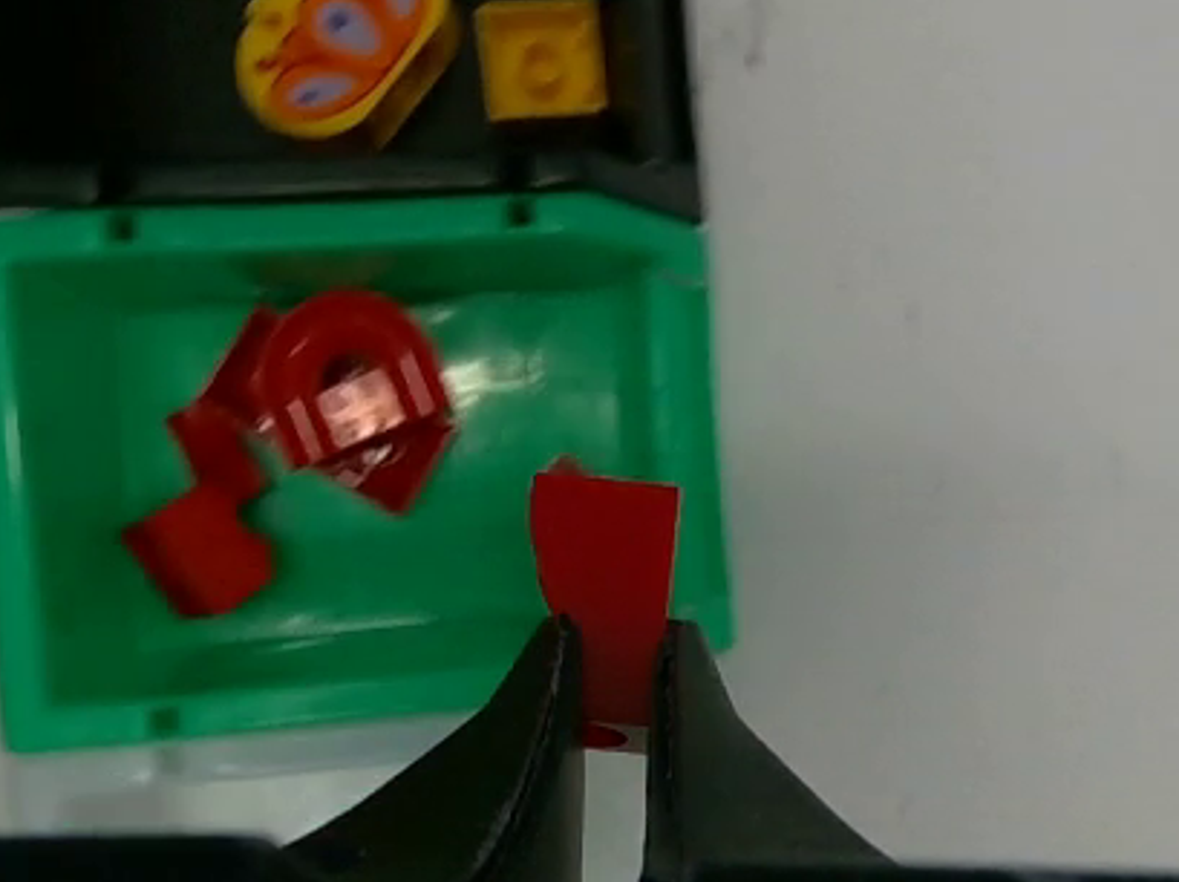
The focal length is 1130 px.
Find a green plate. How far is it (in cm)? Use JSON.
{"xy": [563, 304], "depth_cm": 34.2}
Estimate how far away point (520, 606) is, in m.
0.341
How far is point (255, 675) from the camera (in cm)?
27.7
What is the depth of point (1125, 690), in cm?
38.4
